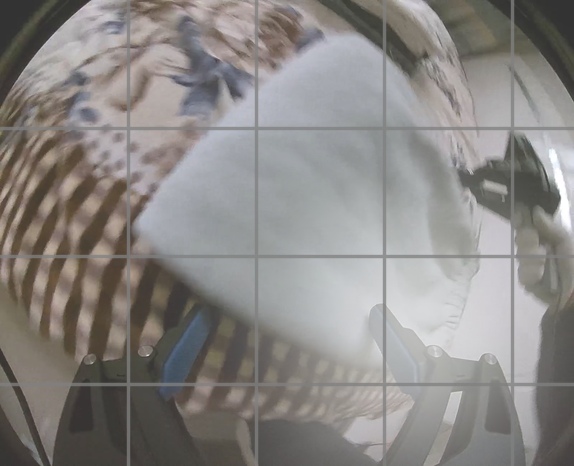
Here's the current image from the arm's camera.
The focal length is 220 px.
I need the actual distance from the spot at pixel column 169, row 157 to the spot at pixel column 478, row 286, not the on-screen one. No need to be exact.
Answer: about 71 cm
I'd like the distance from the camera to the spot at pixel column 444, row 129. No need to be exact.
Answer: about 37 cm
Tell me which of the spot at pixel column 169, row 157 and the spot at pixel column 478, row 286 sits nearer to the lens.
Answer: the spot at pixel column 169, row 157
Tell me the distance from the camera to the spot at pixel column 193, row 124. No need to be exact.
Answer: about 19 cm
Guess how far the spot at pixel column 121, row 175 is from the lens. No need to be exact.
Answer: about 16 cm
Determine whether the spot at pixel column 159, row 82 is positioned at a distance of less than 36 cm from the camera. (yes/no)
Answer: yes
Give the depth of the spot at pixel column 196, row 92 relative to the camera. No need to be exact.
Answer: about 19 cm
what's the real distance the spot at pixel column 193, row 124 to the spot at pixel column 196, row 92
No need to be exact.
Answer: about 5 cm
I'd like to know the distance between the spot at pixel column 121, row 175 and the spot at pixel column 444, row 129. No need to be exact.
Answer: about 61 cm
